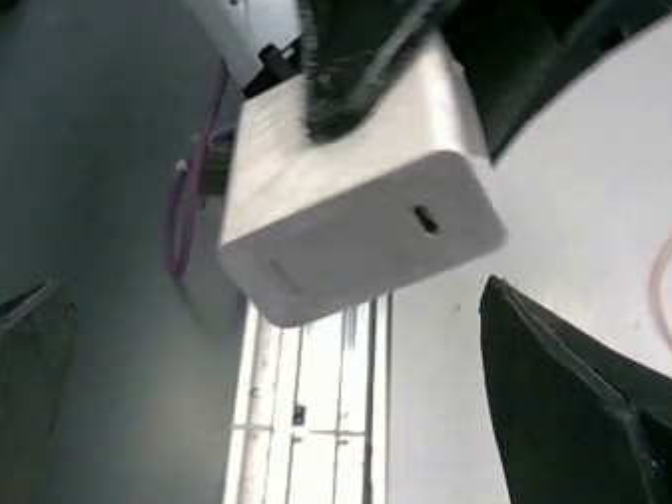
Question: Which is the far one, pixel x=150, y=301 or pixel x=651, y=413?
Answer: Pixel x=150, y=301.

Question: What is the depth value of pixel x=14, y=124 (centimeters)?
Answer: Roughly 67.7 centimeters.

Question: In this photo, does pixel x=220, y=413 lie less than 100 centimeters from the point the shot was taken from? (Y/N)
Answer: Y.

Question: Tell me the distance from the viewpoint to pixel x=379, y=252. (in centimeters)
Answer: Roughly 15.8 centimeters.

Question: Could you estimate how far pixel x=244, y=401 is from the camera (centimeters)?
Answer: Roughly 53.4 centimeters.

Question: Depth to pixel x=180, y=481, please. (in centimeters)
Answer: Roughly 51.1 centimeters.

